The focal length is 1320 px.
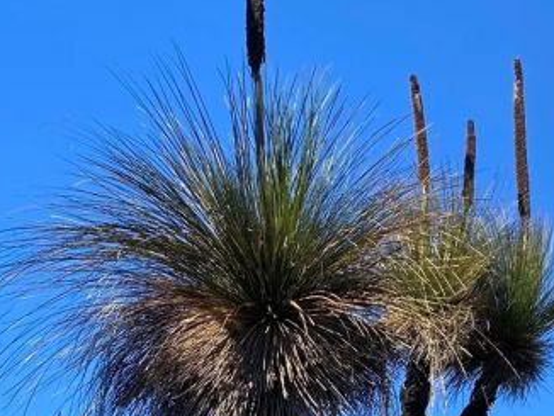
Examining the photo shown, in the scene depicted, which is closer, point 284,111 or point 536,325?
point 284,111

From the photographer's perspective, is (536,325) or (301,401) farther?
(536,325)

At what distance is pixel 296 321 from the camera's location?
545 centimetres

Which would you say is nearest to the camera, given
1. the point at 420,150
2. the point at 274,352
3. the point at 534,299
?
the point at 274,352

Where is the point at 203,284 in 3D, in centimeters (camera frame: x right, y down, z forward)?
(-31, 32, 547)

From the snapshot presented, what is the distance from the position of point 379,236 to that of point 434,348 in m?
0.54

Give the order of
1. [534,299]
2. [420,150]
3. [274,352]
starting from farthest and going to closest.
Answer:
[420,150] → [534,299] → [274,352]

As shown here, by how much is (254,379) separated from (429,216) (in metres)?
1.17

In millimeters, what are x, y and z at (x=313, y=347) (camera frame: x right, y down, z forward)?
(148, 566, 5363)

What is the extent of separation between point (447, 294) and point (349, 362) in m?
1.07

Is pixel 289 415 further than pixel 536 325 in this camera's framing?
No

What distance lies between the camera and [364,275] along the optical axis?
5.59 metres

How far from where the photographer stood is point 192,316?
18.0 ft

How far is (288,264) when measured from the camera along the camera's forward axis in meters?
5.44

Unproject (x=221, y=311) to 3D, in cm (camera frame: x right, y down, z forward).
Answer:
(-23, 43, 546)

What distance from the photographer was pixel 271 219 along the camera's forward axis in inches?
218

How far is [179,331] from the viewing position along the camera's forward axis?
5.48 meters

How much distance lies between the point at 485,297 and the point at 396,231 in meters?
1.79

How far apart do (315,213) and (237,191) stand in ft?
1.13

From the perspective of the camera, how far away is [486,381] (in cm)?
734

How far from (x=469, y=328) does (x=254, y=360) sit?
6.14 feet

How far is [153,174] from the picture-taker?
5680 millimetres

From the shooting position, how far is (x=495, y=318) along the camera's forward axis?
7550 mm
